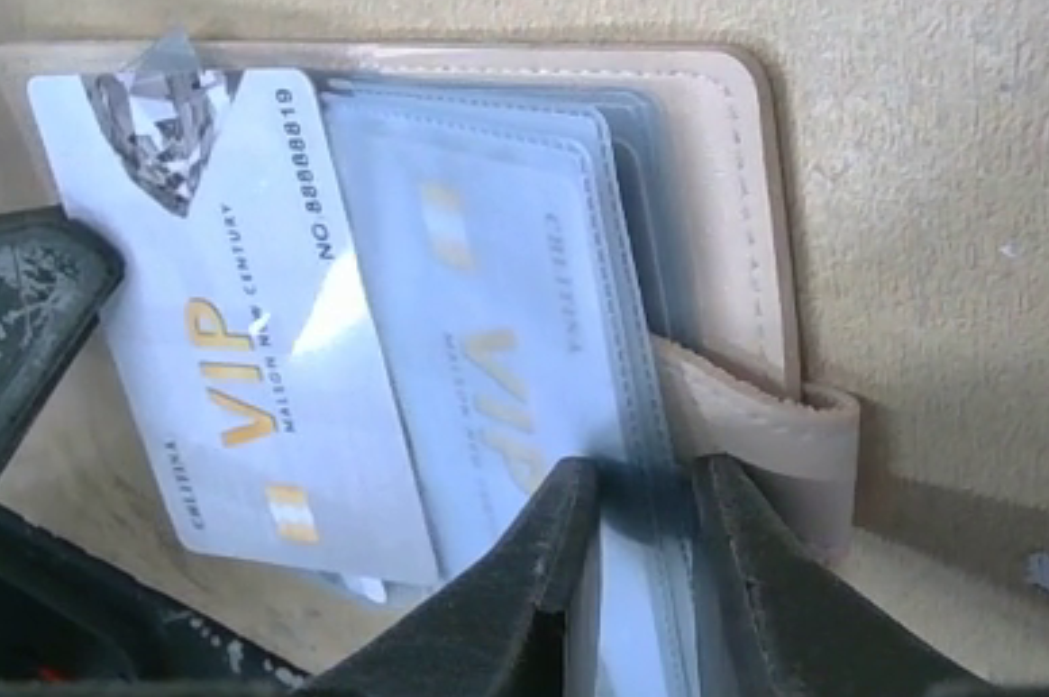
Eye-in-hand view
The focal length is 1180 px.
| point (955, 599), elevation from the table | 0.0 cm |
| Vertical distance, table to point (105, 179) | 1.9 cm |
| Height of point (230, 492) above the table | 1.9 cm |
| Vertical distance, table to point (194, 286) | 1.8 cm |
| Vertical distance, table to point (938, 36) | 0.0 cm |
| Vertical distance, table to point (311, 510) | 1.6 cm |
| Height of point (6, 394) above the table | 4.1 cm |
